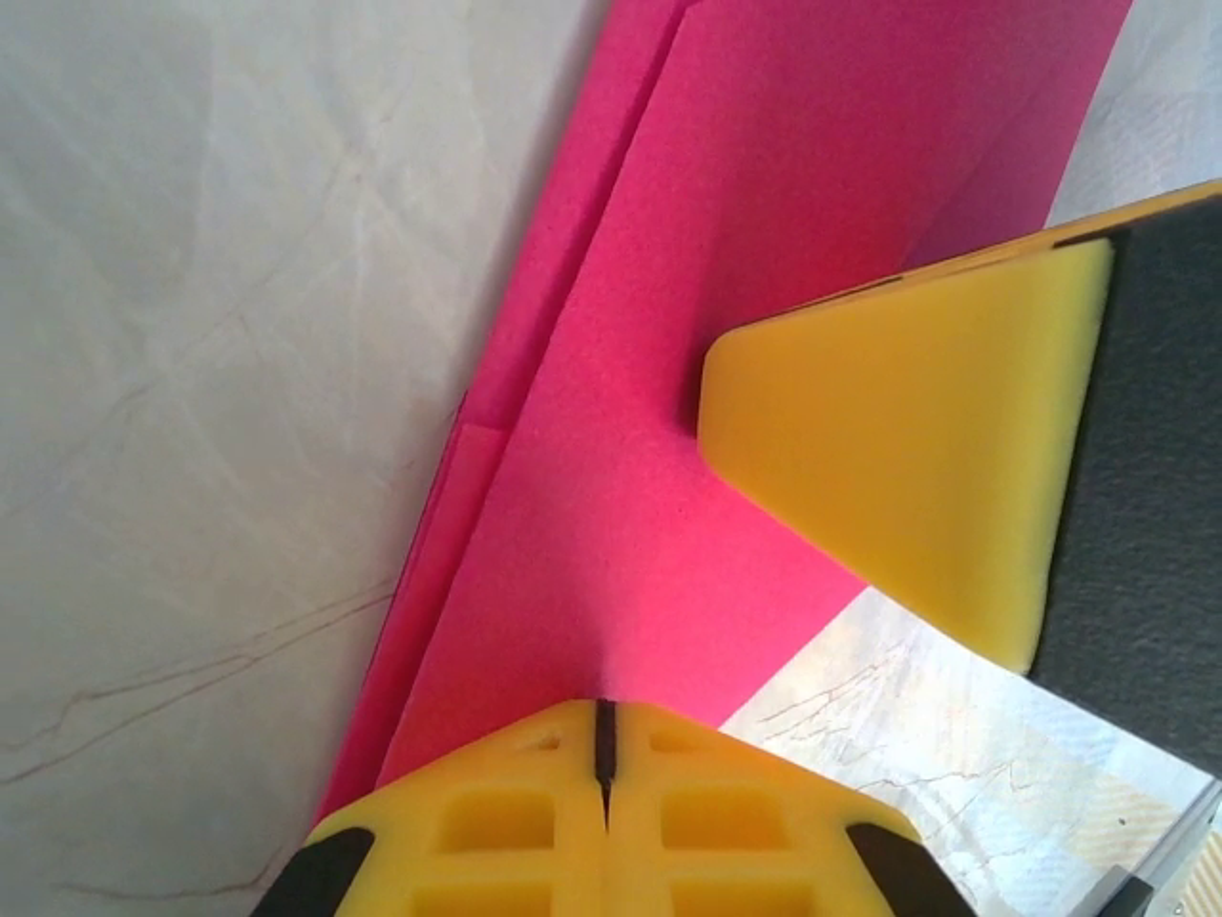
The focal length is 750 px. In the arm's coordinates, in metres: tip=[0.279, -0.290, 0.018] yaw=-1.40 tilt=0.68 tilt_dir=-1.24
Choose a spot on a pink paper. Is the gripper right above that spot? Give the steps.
Pink paper: pixel (825, 142)
Going straight down, the gripper lands at: (592, 732)
Offset right in the image ≈ 0.033 m
Offset up in the image ≈ 0.070 m
Image right, in the arm's axes = (cos(yaw), sin(yaw)) = (cos(-1.40), sin(-1.40)) = (0.170, -0.985)
Image up, in the arm's axes = (-sin(yaw), cos(yaw)) = (0.985, 0.170)
Move = offset right · image right + offset up · image up = 0.033 · (0.170, -0.985) + 0.070 · (0.985, 0.170) = (0.075, -0.021) m
Target = tip + move = (0.279, -0.290) + (0.075, -0.021) = (0.354, -0.311) m
Length of the move = √(0.075² + (-0.021)²) = 0.078 m
Lined up (within 0.02 m)? 0.078 ≥ 0.02, so no
